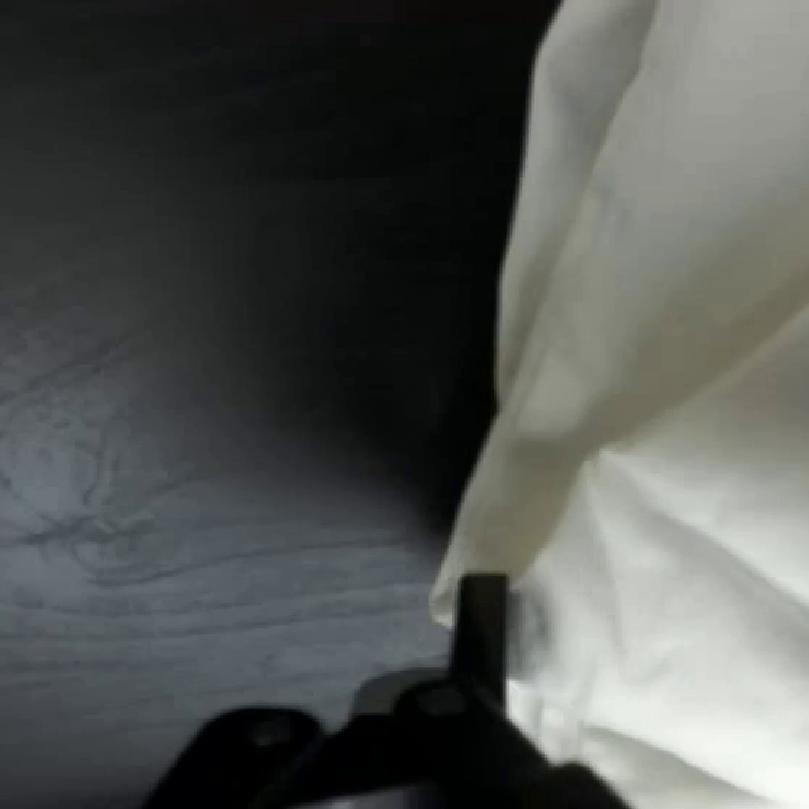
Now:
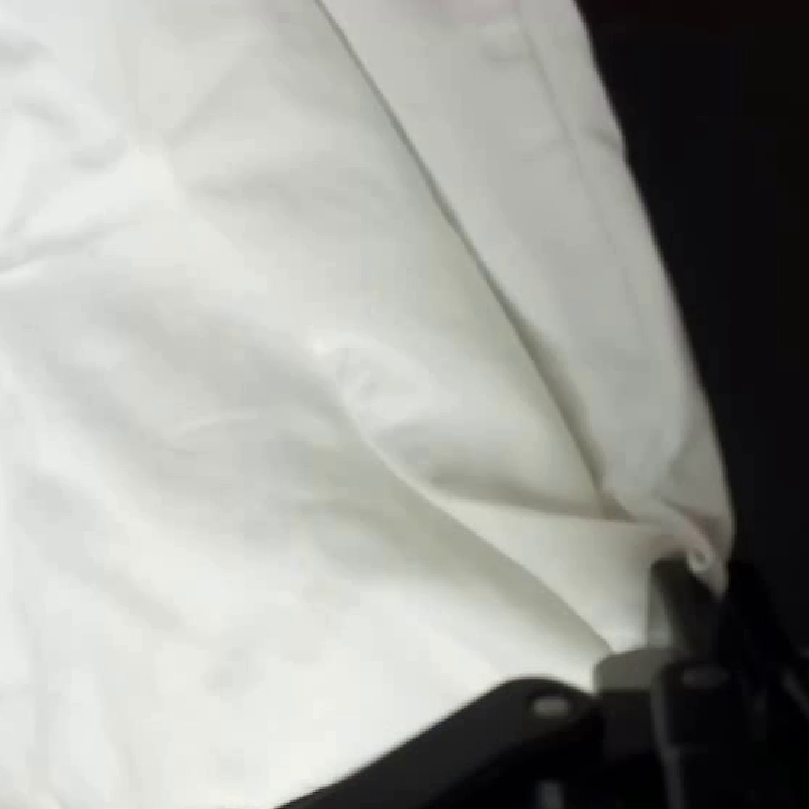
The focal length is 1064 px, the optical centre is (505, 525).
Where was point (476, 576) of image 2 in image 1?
out of view
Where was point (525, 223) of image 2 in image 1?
out of view
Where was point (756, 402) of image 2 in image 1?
out of view
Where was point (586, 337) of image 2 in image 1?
out of view
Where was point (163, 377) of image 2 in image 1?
out of view
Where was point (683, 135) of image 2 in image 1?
out of view
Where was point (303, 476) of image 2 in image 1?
out of view
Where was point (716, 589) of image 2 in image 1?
on the gripper
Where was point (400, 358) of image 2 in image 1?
out of view
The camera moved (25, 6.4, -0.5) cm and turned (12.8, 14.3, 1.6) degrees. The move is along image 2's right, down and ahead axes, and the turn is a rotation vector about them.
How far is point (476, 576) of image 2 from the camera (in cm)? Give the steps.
Same point in image 1: out of view, so can't triangulate
Depth by eye ≈ 19.6 cm
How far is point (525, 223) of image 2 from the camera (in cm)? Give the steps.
Same point in image 1: out of view, so can't triangulate
Depth by eye ≈ 18.7 cm
